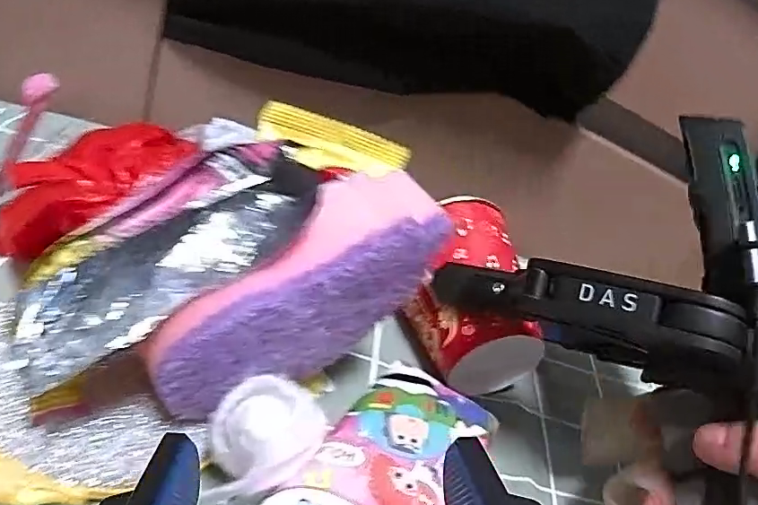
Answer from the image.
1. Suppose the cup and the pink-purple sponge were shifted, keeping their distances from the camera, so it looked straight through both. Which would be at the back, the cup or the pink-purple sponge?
the cup
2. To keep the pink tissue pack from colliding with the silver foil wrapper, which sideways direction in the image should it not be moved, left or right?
left
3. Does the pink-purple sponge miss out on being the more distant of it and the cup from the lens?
yes
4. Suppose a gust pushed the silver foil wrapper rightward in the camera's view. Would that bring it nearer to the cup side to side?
yes
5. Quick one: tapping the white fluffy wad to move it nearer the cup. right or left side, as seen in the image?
left
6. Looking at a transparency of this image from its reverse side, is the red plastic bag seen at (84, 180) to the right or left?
right
